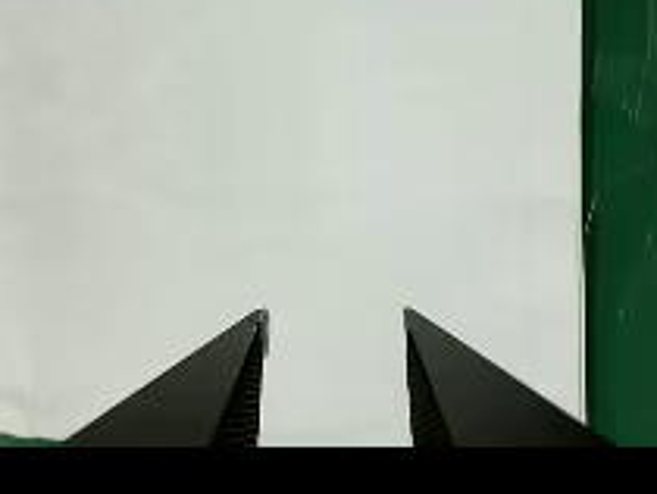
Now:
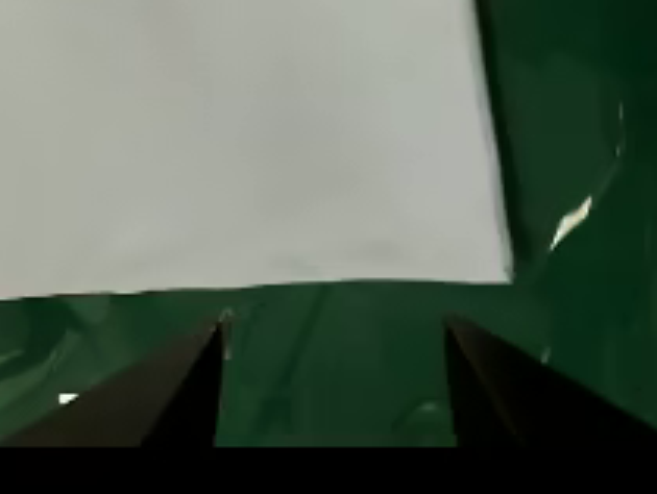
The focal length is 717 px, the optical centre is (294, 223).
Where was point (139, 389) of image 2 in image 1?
on the gripper
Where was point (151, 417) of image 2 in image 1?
on the gripper
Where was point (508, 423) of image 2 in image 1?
on the gripper
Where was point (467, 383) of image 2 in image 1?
on the gripper
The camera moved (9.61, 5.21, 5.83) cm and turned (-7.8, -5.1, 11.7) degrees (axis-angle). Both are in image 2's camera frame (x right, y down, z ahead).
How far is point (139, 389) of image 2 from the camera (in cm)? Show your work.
Same point in image 1: it moves with the camera, so can't triangulate
Depth: about 12.2 cm
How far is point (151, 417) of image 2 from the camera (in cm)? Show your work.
Same point in image 1: it moves with the camera, so can't triangulate
Depth: about 11.7 cm
